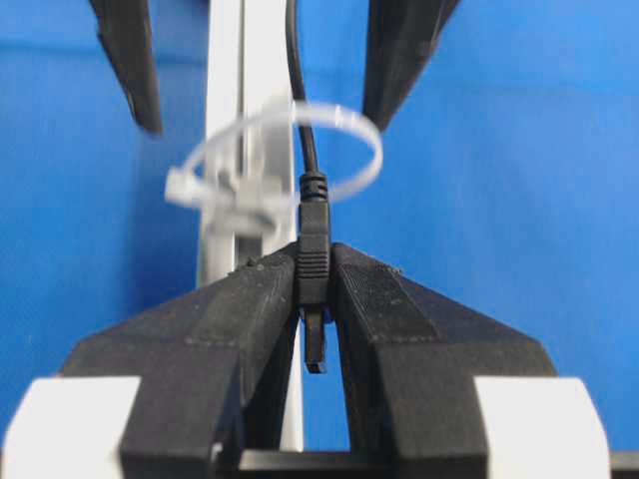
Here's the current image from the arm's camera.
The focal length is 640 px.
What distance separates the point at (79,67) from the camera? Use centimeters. 23.9 cm
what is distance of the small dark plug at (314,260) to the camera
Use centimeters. 13.9 cm
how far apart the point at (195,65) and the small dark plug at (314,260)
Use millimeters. 138 mm
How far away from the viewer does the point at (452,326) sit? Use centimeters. 8.2 cm
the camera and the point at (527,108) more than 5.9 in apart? yes
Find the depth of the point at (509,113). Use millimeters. 263 mm
